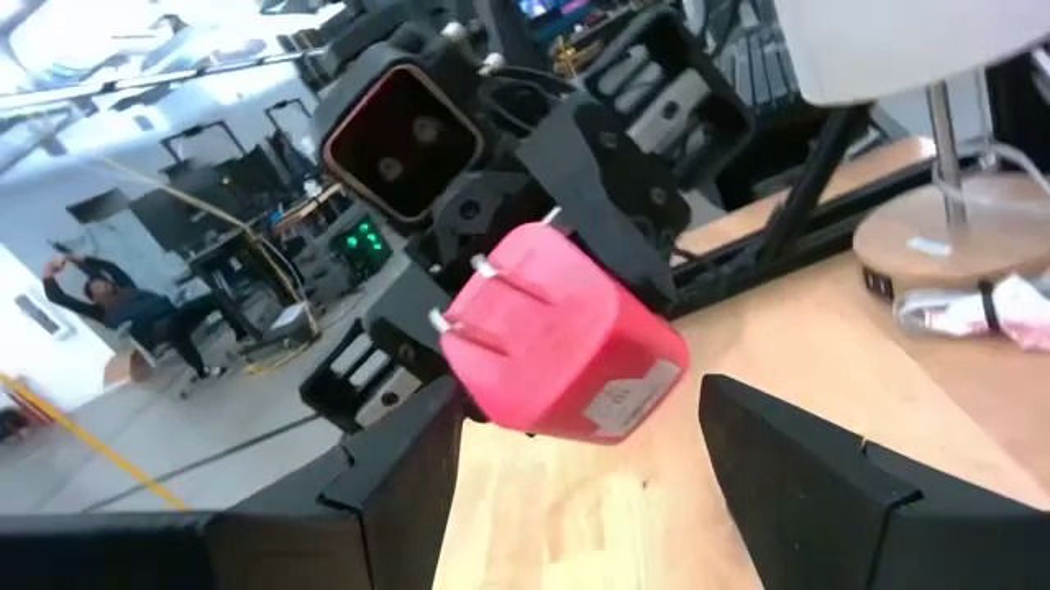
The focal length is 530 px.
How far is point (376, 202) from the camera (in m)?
0.189
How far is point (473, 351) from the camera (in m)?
0.106
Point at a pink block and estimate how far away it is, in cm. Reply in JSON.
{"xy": [560, 351], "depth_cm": 9.5}
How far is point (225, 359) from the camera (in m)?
4.379
